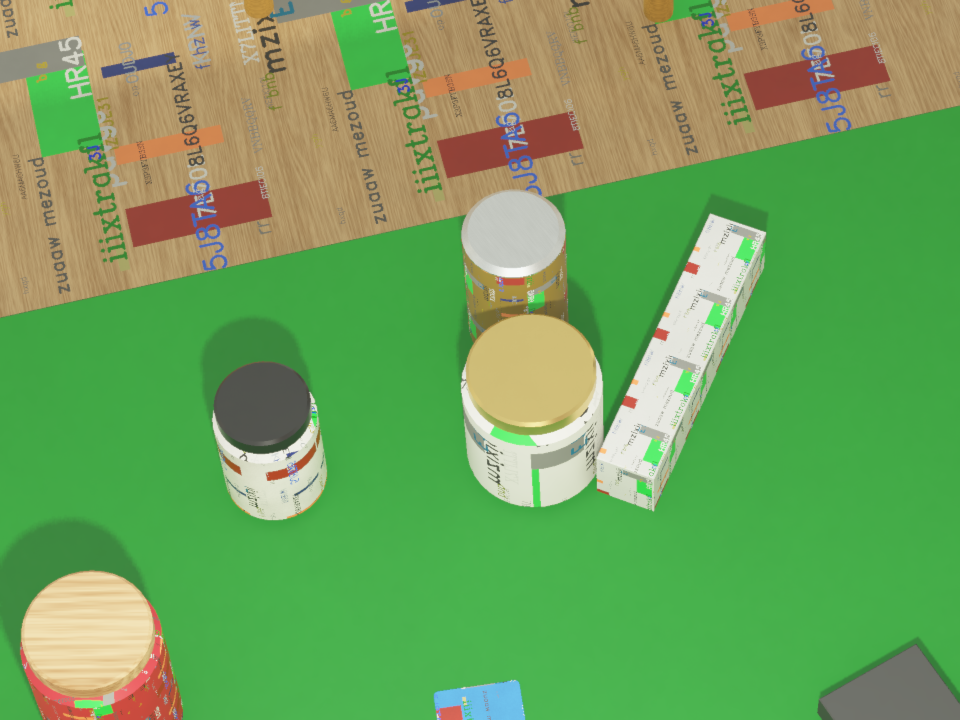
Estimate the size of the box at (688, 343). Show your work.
Physical size ~ 20.4 cm
Edge pixels: (619, 498), (742, 224)
Size in pixels = sqrt((742 - 619)**2 + (498 - 224)**2) = 300 px
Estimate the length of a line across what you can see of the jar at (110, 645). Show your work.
Physical size ~ 8.6 cm
Edge pixels: (21, 645), (166, 645)
Size in pixels = 166 - 21 = 145 px
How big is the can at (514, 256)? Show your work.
Physical size ~ 8.0 cm
Edge pixels: (509, 190), (520, 314)
Size in pixels = sqrt((520 - 509)**2 + (314 - 190)**2) = 124 px
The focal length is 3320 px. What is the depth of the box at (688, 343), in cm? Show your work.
Depth = focal length * physical size / size in pixels = 3320 * 20.4 / 300 = 225.8 cm
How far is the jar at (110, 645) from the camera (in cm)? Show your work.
Depth = focal length * physical size / size in pixels = 3320 * 8.6 / 145 = 196.9 cm
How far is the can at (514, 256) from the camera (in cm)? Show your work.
Depth = focal length * physical size / size in pixels = 3320 * 8.0 / 124 = 214.2 cm
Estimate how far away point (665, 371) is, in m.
2.136
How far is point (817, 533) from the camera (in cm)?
212.4
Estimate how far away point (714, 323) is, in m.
2.152
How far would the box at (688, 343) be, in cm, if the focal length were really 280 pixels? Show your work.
Depth = focal length * physical size / size in pixels = 280 * 20.4 / 300 = 19.0 cm
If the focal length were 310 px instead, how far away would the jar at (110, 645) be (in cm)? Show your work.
Depth = focal length * physical size / size in pixels = 310 * 8.6 / 145 = 18.4 cm
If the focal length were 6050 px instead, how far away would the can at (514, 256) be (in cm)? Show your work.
Depth = focal length * physical size / size in pixels = 6050 * 8.0 / 124 = 390.3 cm
